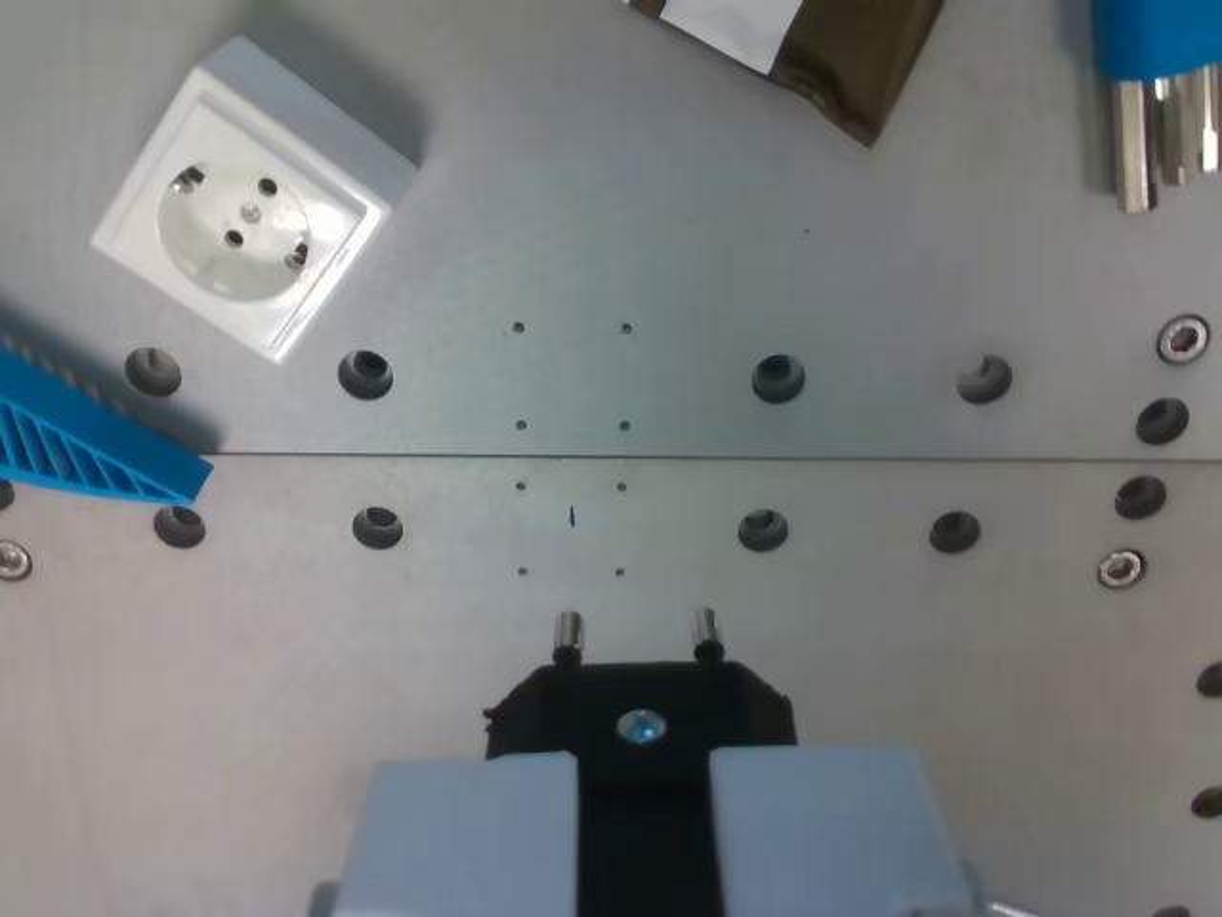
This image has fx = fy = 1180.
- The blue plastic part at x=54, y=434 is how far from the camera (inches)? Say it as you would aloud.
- fifteen inches
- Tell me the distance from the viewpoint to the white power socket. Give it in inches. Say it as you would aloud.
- thirteen inches
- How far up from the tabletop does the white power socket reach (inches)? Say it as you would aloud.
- two inches
